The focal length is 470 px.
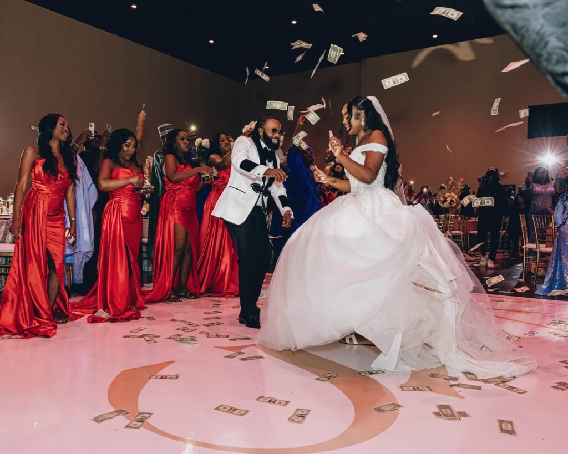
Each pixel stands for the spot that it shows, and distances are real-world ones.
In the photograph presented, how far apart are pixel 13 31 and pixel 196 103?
4.99 meters

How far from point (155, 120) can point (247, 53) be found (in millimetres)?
2931

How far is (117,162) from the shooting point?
4.11 m

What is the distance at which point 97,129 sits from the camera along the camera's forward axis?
392 inches

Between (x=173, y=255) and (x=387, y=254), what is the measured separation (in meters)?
2.61

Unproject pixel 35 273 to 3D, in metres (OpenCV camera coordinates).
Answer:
(-1.79, 0.34, 3.35)

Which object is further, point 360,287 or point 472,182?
point 472,182

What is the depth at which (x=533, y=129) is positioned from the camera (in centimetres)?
1159

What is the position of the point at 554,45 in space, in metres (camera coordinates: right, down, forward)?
(0.27, -0.18, 0.47)

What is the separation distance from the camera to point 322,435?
70.4 inches

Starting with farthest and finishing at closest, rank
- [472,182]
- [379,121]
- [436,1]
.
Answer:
1. [472,182]
2. [436,1]
3. [379,121]

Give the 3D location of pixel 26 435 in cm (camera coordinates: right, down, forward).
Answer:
(-97, 78, 175)

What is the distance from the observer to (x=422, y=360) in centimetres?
269

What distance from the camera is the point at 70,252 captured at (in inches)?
163

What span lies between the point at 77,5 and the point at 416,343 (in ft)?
30.8

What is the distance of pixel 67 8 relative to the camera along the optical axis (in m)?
9.06

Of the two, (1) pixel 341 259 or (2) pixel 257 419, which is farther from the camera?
(1) pixel 341 259

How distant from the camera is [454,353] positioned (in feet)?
8.48

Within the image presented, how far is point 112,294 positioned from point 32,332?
2.38 ft

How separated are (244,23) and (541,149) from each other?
7868 millimetres

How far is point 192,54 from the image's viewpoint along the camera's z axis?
468 inches

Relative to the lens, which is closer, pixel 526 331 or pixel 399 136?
pixel 526 331

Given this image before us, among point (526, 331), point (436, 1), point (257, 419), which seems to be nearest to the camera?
point (257, 419)
